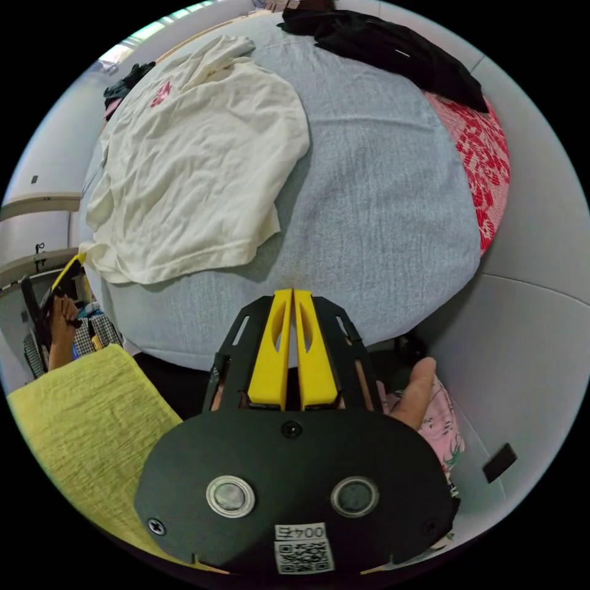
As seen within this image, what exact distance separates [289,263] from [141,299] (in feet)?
1.22

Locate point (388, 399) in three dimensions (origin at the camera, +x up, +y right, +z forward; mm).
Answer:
(-553, 510, 767)

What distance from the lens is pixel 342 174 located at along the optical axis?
0.20 meters

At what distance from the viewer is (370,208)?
20.5cm

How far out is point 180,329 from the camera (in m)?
0.30

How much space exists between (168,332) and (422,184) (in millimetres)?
549

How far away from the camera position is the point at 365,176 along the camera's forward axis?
19.5 cm

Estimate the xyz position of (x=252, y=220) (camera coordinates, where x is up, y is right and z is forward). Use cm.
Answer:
(10.2, -5.6, 20.3)

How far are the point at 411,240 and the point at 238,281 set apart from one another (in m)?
0.27

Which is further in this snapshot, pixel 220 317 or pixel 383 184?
pixel 220 317

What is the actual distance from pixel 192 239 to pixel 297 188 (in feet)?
0.64

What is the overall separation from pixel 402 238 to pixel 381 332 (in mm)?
144

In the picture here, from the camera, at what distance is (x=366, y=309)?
236 millimetres

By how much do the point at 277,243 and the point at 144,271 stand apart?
323mm

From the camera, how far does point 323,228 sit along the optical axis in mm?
223

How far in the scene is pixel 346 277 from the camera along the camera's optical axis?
0.760 ft

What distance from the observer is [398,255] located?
8.35 inches

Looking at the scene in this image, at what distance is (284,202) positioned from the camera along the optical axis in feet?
0.73

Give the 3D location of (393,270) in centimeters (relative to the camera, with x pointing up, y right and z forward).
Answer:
(4.2, 13.9, 21.8)

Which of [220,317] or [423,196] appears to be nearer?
[423,196]
